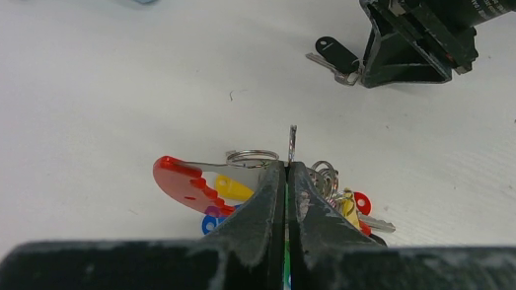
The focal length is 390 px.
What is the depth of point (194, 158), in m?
0.309
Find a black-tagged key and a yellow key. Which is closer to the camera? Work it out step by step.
Black-tagged key: pixel (331, 50), depth ≈ 35.6 cm
Yellow key: pixel (231, 189), depth ≈ 17.1 cm
Compare the depths: 17.1 < 35.6
Answer: yellow key
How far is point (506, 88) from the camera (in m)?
0.346
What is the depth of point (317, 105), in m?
0.333
